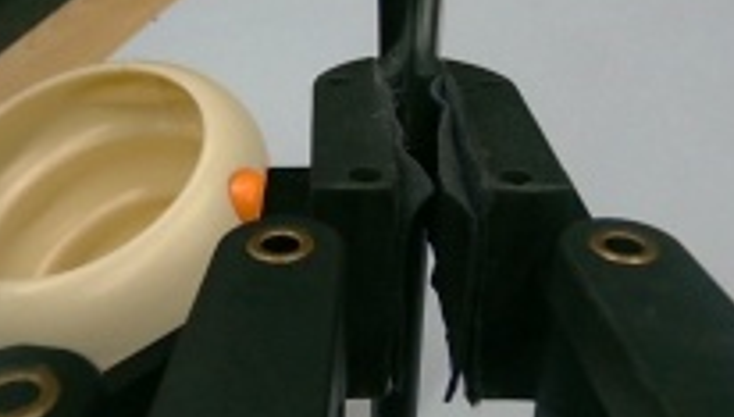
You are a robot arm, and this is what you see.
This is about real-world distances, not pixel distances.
distance from the spot at (543, 247) to the spot at (115, 115) is roughly 8.2 inches
In this image, the depth of the spot at (19, 297) is roughly 7.4 inches.
The estimated depth of the spot at (97, 240) from the camera is 11.0 inches.
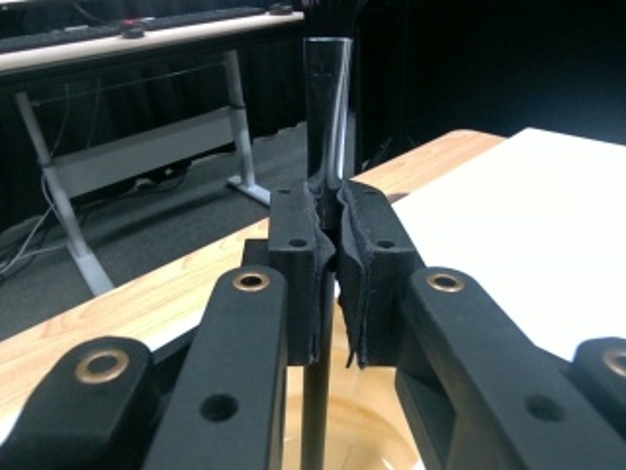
distance from the spot at (513, 42) to the spot at (284, 173) is roughly 46.7 inches
In this image, the depth of the spot at (478, 77) is roughly 49.5 inches.
The estimated depth of the spot at (149, 89) from the camera is 65.0 inches.
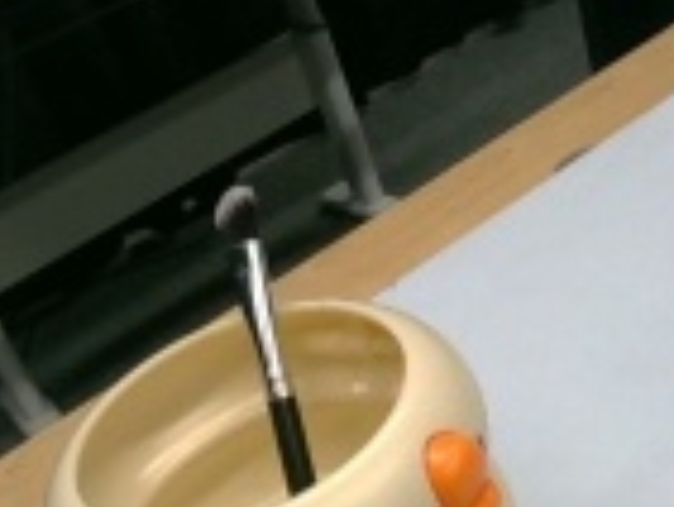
distance from the brush at (265, 337) to the spot at (394, 169) is roughly 77.7 inches
In this image, the depth of the brush at (265, 337) is roughly 10.1 inches.
The estimated depth of the spot at (260, 294) from the camera is 10.1 inches.
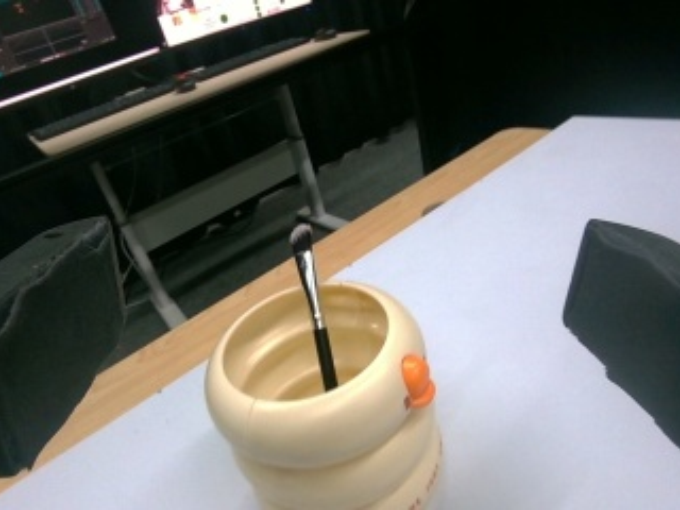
distance from the spot at (338, 307) to the spot at (625, 426) is roughly 6.4 inches
In this image, the depth of the spot at (30, 28) is roughly 49.2 inches.
The estimated depth of the spot at (625, 426) from the camera is 9.8 inches.
